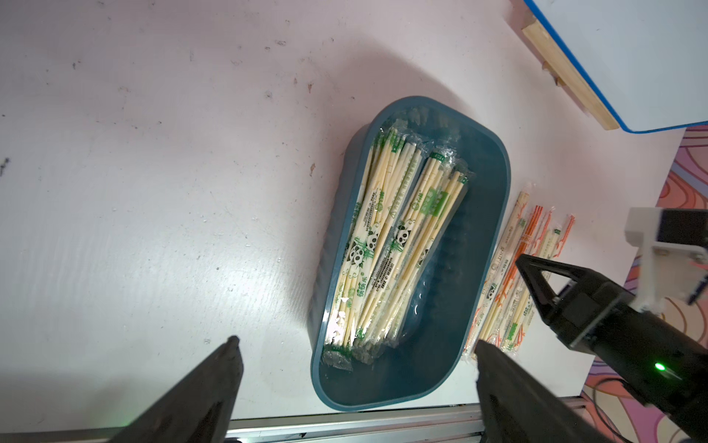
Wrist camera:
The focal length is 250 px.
Operator: How far does point [228, 138] lie from the point of view of this shot? No need to be exact. Don't use digits.
Robot: nineteen centimetres
Operator: How far does point [291, 360] lie from the point of view of this shot? No need to be exact. Don't use digits.
Robot: twenty-five centimetres
Operator: How far does point [305, 54] lie from the point of view of this shot? No need to be exact. Don't use digits.
Robot: twenty centimetres
Operator: How far does point [191, 351] lie from the point of view of this shot? No need to be exact. Don't use digits.
Robot: twenty-one centimetres
Operator: How far does point [194, 28] lie from the point of view of this shot? No need to be exact. Don't use digits.
Robot: seventeen centimetres
Operator: How far does point [420, 151] lie from the point of view of this shot? No need to be exact. Don't use digits.
Robot: twenty-five centimetres
Operator: Please estimate how far point [191, 351] lies from point [305, 54]. No need to be exact. Don't use digits.
Robot: twenty-five centimetres
Operator: how far away is point [314, 231] from the camera in this shot
No need to be exact. Don't use digits.
Robot: twenty-three centimetres
